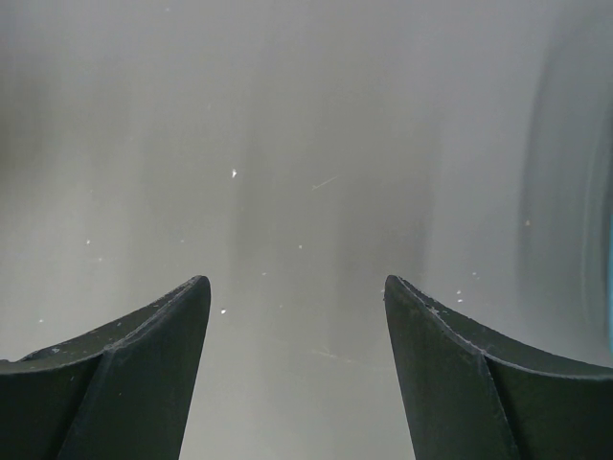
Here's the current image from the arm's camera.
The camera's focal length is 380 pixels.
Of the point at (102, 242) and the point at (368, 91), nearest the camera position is the point at (368, 91).
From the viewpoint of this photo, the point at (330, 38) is 267 millimeters away.
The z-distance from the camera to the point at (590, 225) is 212 millimeters.
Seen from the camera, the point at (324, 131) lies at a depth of 266 millimeters.
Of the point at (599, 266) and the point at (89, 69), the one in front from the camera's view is the point at (599, 266).
